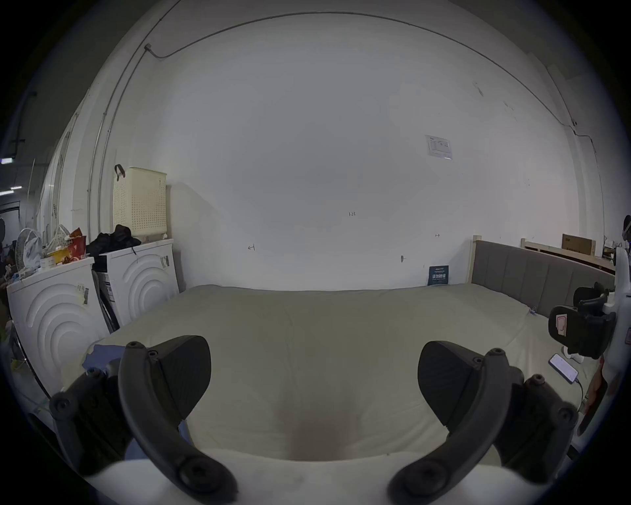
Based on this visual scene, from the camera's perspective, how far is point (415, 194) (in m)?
1.060

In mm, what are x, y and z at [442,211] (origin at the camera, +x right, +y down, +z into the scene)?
(863, -285, 1065)

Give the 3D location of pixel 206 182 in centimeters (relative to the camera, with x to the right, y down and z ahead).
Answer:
(-76.2, -49.4, 110.2)

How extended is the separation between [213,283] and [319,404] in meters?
1.155

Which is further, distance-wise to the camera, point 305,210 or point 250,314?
point 305,210

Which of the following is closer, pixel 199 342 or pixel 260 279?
pixel 199 342

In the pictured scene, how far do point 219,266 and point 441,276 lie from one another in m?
1.572

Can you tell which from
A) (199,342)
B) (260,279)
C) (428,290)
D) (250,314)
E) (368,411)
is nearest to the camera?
(199,342)

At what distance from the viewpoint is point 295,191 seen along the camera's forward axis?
1092mm

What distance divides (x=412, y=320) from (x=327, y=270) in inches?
23.57

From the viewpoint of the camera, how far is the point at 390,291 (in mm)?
1046

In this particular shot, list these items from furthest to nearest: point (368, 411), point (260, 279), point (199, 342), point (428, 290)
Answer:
point (260, 279) → point (428, 290) → point (368, 411) → point (199, 342)

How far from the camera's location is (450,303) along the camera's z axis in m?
0.784

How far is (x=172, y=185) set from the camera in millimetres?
1109

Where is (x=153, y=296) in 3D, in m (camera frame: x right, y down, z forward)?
(-0.994, 0.262, 0.838)

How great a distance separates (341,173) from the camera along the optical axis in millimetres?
1062

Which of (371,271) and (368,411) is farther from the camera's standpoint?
(371,271)

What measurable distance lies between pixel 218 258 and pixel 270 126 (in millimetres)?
964

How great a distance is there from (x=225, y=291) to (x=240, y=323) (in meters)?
0.432

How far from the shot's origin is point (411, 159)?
1022mm

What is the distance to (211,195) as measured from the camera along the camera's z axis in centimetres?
111.5

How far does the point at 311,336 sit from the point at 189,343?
24.62 inches

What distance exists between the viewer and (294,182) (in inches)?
42.65
